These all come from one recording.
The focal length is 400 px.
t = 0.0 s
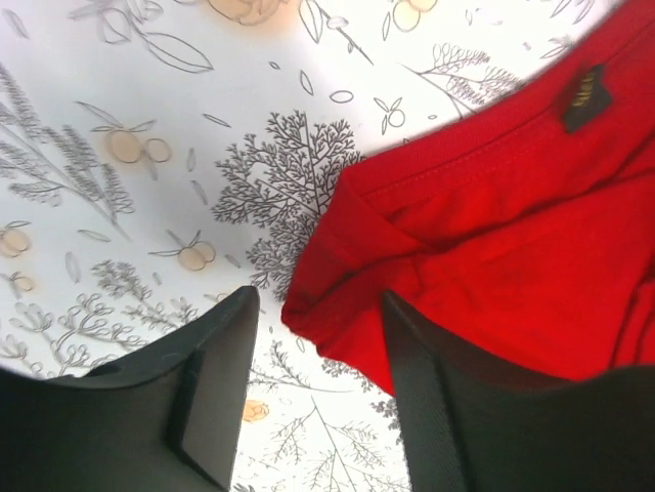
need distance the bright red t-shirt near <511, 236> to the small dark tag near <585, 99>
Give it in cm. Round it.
about 5 centimetres
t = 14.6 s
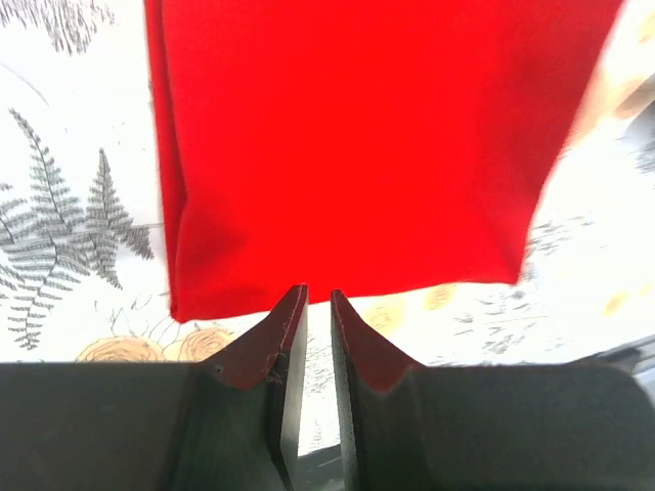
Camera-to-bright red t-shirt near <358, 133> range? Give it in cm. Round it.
about 18 centimetres
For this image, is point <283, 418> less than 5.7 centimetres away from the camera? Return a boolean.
false
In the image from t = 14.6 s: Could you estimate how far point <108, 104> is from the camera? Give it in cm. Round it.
about 14 centimetres
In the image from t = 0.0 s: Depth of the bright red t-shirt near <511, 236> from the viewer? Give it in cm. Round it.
about 15 centimetres
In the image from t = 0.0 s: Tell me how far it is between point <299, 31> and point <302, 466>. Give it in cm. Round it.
about 22 centimetres
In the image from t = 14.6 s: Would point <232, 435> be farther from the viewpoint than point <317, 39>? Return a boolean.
false
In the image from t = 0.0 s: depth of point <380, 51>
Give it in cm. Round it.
about 12 centimetres
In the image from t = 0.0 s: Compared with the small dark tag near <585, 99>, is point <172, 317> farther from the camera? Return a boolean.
true
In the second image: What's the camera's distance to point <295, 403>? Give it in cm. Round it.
about 11 centimetres
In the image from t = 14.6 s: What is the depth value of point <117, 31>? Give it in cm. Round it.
about 13 centimetres
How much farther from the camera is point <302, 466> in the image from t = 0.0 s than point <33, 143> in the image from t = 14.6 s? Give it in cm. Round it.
10 centimetres
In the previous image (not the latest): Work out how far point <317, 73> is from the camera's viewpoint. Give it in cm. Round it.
about 13 centimetres
